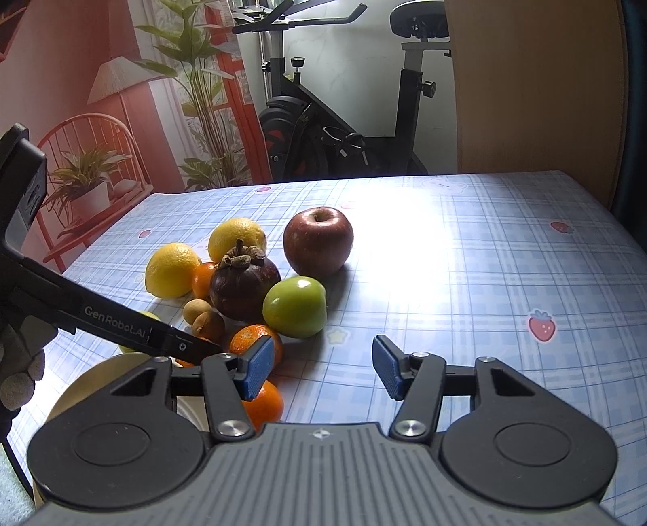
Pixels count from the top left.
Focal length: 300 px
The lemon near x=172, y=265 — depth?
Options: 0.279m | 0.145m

0.279m

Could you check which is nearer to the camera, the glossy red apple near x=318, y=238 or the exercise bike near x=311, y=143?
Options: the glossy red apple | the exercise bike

the glossy red apple

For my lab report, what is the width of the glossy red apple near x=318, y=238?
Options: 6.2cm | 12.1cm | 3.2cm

6.2cm

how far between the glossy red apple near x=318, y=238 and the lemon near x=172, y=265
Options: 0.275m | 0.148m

0.148m

